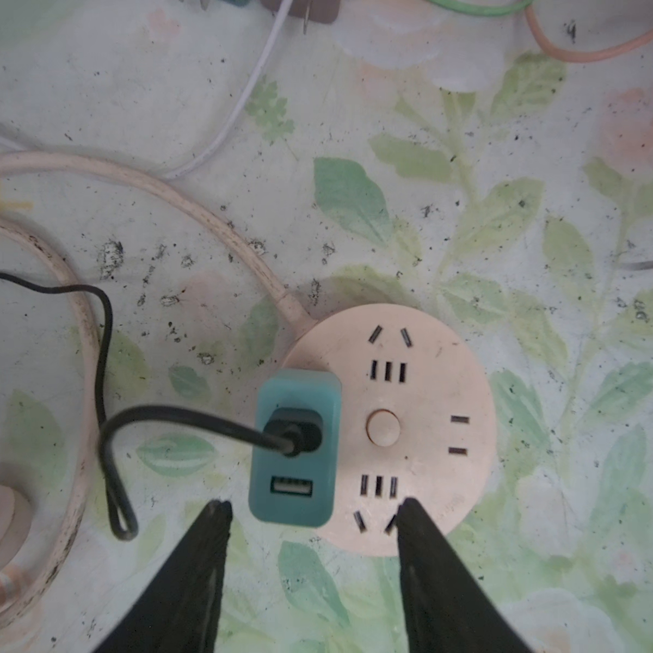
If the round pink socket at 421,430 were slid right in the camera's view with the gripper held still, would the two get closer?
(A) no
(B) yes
A

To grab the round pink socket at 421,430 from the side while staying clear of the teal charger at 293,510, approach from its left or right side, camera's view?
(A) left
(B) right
B

